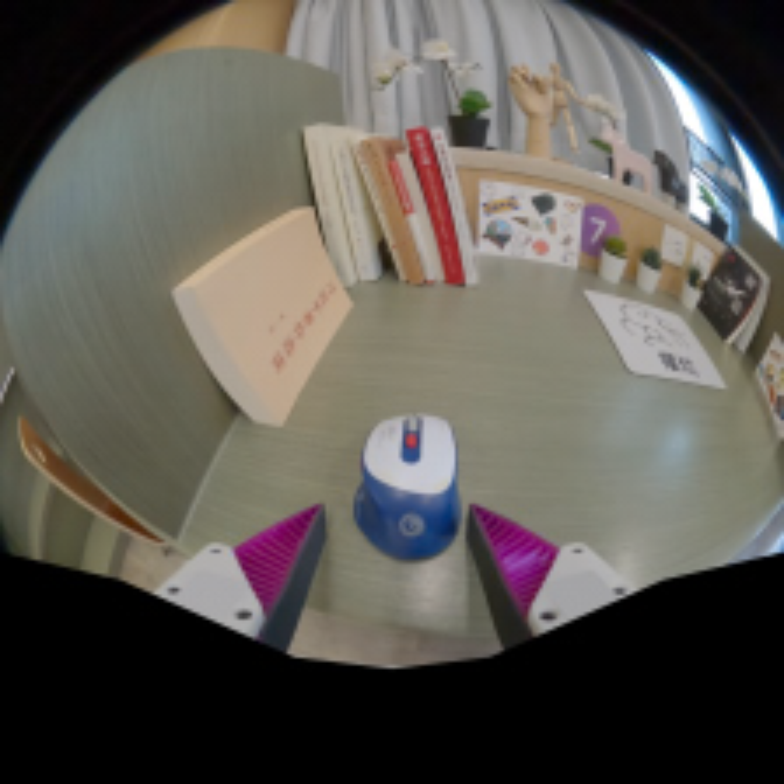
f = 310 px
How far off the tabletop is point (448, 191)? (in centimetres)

~14.6 cm

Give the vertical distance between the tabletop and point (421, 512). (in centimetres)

~3.4 cm

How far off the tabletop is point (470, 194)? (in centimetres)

~11.7 cm

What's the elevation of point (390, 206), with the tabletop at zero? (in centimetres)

~12.4 cm

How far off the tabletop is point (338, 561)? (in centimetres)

~0.0 cm

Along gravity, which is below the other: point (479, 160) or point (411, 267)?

point (411, 267)

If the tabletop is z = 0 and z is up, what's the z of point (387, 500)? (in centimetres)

~3.6 cm

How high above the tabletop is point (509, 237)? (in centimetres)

~4.0 cm

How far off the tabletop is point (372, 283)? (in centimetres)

~0.0 cm

